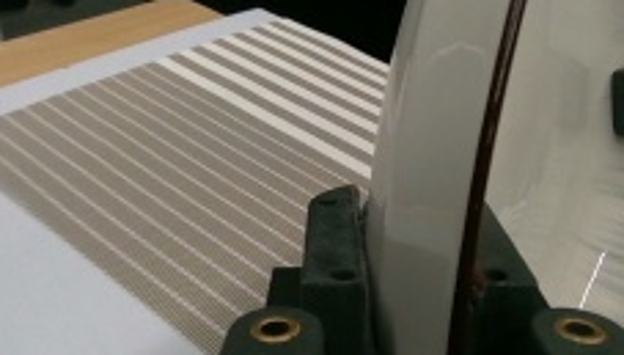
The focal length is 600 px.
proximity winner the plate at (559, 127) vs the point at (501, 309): the point at (501, 309)
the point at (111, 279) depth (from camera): 27.1 centimetres
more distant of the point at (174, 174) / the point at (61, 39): the point at (61, 39)
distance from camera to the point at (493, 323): 7.5 centimetres
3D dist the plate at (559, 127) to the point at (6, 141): 29.2 centimetres
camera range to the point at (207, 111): 39.3 centimetres
